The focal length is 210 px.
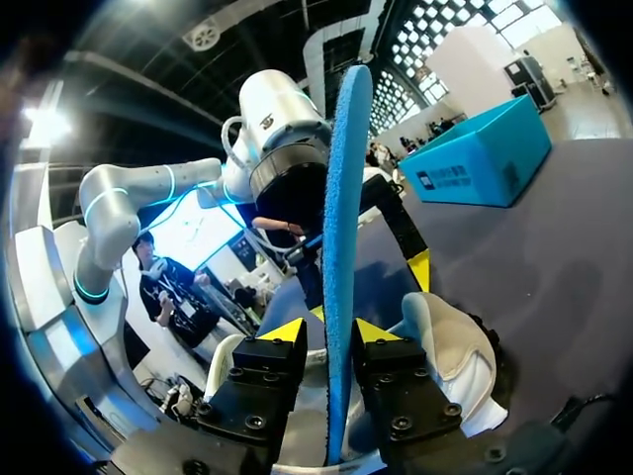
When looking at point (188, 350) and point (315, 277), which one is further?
point (188, 350)

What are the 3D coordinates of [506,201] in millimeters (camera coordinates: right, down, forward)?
(306, -73, 260)

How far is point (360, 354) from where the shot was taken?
0.084m

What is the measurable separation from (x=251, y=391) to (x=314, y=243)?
0.165 meters

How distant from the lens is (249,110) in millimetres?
226

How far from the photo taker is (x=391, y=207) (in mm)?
170

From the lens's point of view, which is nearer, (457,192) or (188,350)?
(457,192)

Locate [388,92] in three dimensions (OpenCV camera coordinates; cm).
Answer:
(214.3, -560.4, 604.1)

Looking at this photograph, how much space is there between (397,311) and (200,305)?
64.09 inches

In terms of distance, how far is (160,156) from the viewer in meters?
3.580

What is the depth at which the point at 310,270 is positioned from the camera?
0.700 ft

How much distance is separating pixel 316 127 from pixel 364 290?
305mm

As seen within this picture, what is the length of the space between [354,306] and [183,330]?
1469mm

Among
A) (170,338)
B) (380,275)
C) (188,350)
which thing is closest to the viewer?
(380,275)

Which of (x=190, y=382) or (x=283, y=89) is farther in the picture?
(x=190, y=382)

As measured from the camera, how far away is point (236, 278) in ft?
11.594

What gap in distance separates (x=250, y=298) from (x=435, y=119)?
297.28 inches

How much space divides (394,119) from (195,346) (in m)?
8.273

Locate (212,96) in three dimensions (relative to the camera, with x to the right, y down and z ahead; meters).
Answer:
(-2.968, -3.685, 3.617)

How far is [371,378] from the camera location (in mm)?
66

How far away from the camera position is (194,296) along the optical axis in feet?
4.676

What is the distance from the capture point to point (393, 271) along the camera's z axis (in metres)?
0.383

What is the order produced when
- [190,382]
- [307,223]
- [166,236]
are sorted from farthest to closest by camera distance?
[166,236], [190,382], [307,223]
